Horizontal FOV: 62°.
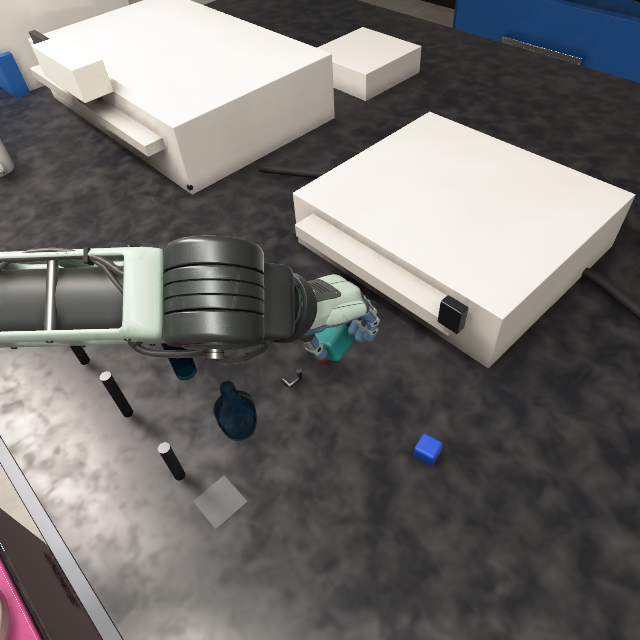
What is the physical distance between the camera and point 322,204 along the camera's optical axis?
3.463 feet

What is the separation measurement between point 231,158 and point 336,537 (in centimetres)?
96.9

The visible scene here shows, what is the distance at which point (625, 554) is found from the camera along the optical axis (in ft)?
2.352

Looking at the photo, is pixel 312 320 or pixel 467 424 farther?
pixel 467 424

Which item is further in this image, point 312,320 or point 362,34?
point 362,34

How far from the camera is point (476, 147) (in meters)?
1.158

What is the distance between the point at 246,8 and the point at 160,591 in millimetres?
2189

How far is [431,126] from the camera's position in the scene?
1227 mm

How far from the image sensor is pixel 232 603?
2.315ft

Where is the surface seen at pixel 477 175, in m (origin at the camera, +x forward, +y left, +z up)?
(1.089, -0.323, 0.296)

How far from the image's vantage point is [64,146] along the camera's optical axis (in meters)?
1.522

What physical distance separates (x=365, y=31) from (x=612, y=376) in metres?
1.379

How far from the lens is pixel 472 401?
34.95 inches

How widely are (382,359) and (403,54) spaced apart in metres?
1.098

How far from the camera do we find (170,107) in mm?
1257

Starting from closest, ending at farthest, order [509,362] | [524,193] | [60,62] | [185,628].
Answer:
[185,628]
[509,362]
[524,193]
[60,62]

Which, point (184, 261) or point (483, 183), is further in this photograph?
point (483, 183)

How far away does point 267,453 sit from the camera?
2.779 feet

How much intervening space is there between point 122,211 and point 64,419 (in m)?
0.584

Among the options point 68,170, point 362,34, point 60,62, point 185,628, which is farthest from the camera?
point 362,34

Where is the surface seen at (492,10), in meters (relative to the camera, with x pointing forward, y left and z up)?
(2.781, -0.902, 1.619)

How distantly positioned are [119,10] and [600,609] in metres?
1.992

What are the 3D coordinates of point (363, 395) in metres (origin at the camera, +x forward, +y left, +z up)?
(0.908, -0.074, -0.129)
